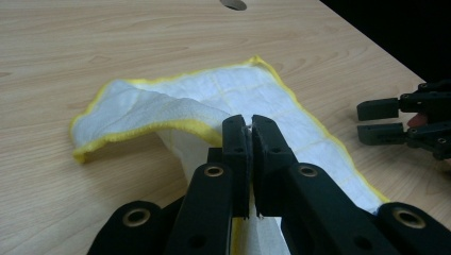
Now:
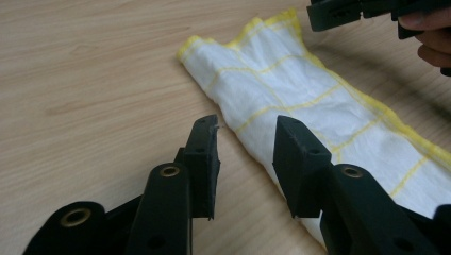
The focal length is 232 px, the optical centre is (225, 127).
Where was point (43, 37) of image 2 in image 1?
[69, 46]
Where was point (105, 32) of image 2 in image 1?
[118, 46]
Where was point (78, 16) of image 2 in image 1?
[97, 31]
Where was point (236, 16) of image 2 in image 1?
[228, 41]
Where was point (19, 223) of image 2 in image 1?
[46, 183]
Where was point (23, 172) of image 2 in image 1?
[50, 149]
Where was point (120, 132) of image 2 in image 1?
hidden
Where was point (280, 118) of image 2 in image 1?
on the gripper
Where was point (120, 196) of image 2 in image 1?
[118, 173]
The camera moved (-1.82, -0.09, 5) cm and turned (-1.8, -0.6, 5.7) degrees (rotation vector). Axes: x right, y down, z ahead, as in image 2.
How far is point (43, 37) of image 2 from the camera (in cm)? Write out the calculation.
Match in image 1: (69, 46)
Lens distortion: small
Corrected for the turn = (69, 46) rotated by (1.8, 0.6, -5.7) degrees = (63, 54)
Shift in x = 63 - 43 = 20 px
Pixels from centre = 63 - 225 = -162 px
Depth = (focal length × move right - pixels from centre × move ahead) / shift = (232 × (-1.82) - (-162) × 5) / 20 = (-422.24 - (-810)) / 20 = 387.76 / 20 = 19.4 cm
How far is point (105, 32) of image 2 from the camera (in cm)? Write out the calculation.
Match in image 1: (118, 46)
Lens distortion: small
Corrected for the turn = (118, 46) rotated by (1.8, 0.6, -5.7) degrees = (112, 49)
Shift in y = 49 - 32 = 17 px
Pixels from centre = 49 - 127 = -78 px
Depth = (focal length × move down - pixels from centre × move ahead) / shift = (232 × (-0.09) - (-78) × 5) / 17 = (-20.88 - (-390)) / 17 = 369.12 / 17 = 21.7 cm
